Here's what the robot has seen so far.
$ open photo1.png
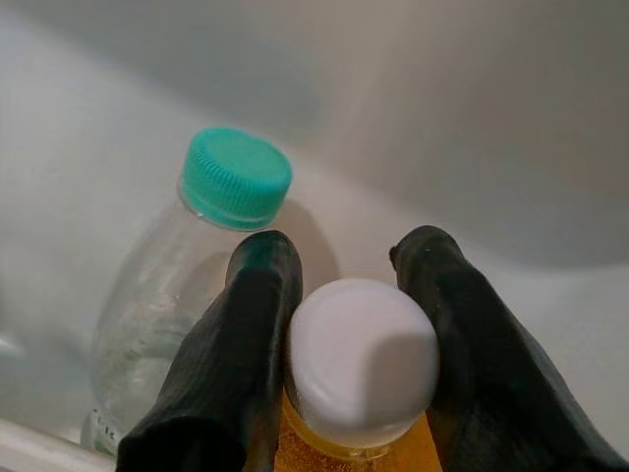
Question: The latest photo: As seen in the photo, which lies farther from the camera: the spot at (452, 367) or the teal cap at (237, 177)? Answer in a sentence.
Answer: In terms of distance to the camera, between the spot at (452, 367) and the teal cap at (237, 177) the larger belongs to the teal cap at (237, 177).

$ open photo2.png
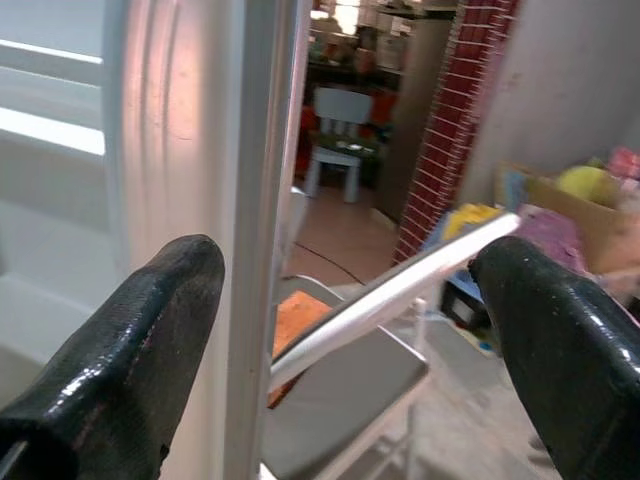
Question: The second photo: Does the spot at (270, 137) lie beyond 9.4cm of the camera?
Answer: Yes.

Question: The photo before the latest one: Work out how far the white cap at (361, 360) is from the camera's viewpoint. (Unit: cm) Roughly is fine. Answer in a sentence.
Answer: The scene depth at the white cap at (361, 360) is 7cm.

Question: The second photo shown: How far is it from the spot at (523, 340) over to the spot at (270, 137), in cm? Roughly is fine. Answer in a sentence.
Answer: The distance of the spot at (523, 340) from the spot at (270, 137) is about 18cm.

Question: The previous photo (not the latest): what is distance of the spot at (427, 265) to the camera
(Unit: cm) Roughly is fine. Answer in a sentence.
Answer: The range from the camera to the spot at (427, 265) is 8cm.

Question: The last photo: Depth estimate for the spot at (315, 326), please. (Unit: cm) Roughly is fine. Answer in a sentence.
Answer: The image puts the spot at (315, 326) at a depth of 31cm.

